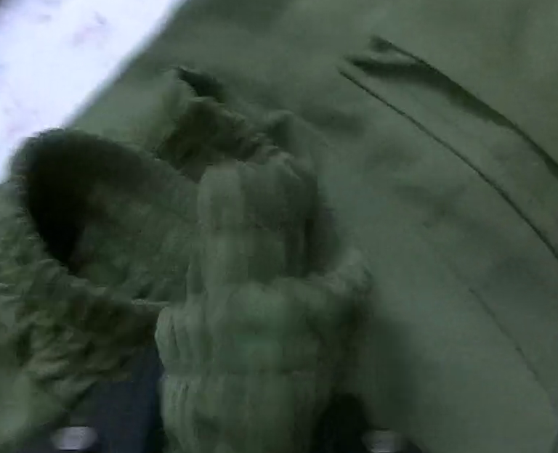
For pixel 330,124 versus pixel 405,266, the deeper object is pixel 330,124.
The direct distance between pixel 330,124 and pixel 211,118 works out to 4.3 cm.
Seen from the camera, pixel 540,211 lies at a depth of 11.9 cm.
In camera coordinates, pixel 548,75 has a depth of 12.5 cm.
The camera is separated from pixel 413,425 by 11.1 cm.
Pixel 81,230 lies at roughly 12.9 cm from the camera.
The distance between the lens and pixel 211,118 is 14.0 cm.
